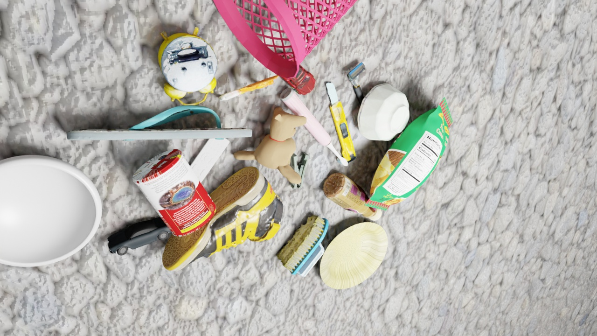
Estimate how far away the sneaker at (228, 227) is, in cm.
79.2
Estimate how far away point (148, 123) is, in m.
0.636
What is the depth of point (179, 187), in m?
0.658
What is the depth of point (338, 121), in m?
0.842
